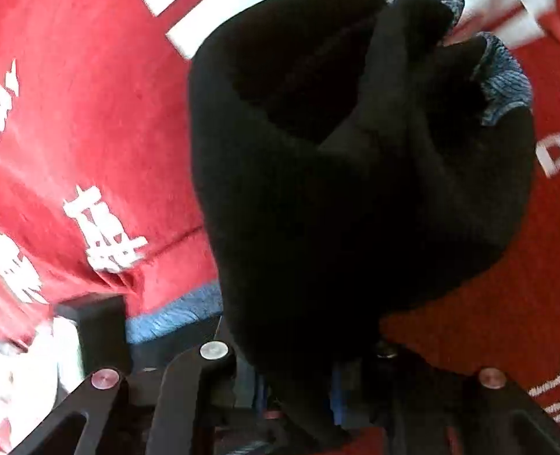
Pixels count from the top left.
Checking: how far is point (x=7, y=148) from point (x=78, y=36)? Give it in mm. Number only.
220
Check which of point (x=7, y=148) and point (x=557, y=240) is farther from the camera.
point (x=7, y=148)
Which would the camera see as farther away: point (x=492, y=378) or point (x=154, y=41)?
point (x=154, y=41)
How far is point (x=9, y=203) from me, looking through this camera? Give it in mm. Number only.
434
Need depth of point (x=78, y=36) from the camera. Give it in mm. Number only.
276
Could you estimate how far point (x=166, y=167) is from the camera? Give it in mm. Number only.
334
